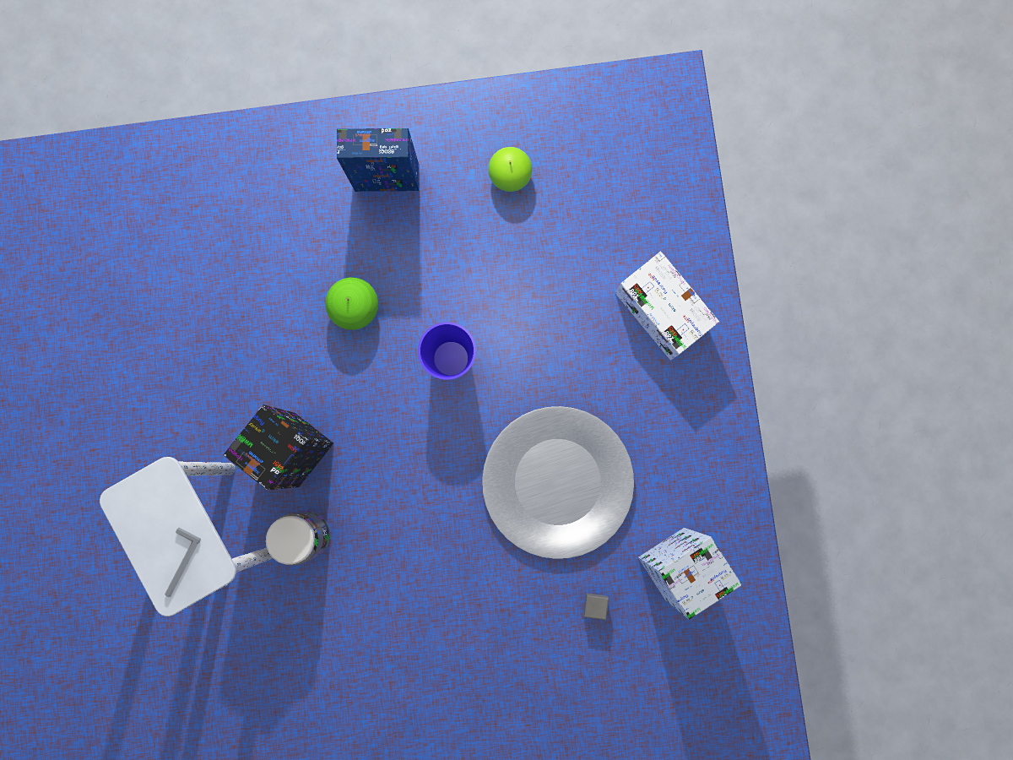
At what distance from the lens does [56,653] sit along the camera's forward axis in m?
1.44

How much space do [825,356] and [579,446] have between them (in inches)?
44.47

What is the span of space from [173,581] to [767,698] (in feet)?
2.64

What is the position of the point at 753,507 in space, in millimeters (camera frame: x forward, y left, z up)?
(1459, -344, -178)

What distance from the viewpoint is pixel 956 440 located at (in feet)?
7.79

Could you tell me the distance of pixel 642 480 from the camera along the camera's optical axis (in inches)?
57.59

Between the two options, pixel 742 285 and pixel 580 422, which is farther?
pixel 742 285

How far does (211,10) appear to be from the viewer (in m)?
2.46

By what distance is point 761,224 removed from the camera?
2.42m

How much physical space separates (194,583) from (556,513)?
50.0 centimetres

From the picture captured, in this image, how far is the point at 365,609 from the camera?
4.752ft

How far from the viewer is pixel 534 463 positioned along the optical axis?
1461mm

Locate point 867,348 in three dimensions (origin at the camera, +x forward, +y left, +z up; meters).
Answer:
(2.394, -0.824, 0.072)

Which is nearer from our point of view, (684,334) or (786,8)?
(684,334)

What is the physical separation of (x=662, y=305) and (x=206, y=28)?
5.159 feet

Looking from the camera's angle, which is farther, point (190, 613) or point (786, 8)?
point (786, 8)

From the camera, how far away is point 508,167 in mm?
1443
